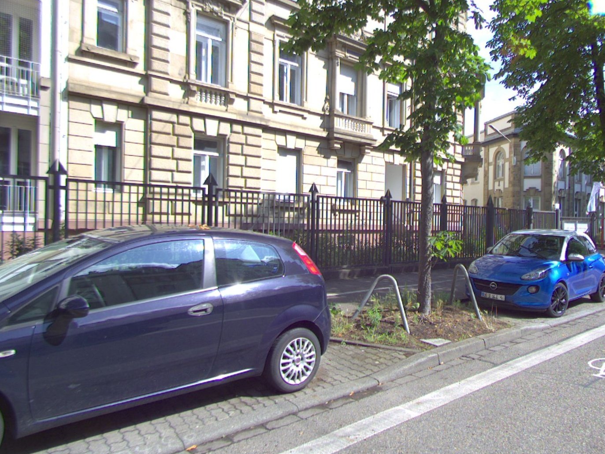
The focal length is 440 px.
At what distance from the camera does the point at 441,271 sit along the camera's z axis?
40.1ft

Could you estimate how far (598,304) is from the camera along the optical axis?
8297 mm

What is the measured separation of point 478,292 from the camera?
782cm

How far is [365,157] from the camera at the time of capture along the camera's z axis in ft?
62.8

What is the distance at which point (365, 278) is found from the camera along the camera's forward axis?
35.0ft

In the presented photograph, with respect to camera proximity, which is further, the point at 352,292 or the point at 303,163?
the point at 303,163

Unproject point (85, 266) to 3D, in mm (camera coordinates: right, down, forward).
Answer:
(-1514, 268, 3218)

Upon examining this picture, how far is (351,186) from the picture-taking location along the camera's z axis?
19369 millimetres

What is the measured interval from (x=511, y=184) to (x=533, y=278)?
28190 millimetres

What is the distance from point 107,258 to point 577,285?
7.92m

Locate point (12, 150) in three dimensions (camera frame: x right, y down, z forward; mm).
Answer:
(-9290, -2376, 14944)

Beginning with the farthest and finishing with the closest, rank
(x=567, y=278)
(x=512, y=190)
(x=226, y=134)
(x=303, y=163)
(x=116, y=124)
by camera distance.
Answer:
(x=512, y=190), (x=303, y=163), (x=226, y=134), (x=116, y=124), (x=567, y=278)

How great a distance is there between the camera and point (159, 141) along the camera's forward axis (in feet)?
45.4

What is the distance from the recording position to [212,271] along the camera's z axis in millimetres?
3736

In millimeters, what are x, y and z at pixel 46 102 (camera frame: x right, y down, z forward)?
(-6799, -3196, 12292)

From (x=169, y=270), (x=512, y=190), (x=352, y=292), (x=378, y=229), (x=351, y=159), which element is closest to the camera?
(x=169, y=270)

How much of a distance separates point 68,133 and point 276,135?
6.73 metres

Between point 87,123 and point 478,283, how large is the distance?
1127cm

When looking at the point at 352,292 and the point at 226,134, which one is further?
the point at 226,134

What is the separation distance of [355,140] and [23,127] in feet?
37.8

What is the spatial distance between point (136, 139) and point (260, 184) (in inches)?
169

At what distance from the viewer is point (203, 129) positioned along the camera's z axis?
1467cm

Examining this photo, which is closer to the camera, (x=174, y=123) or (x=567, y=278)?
(x=567, y=278)
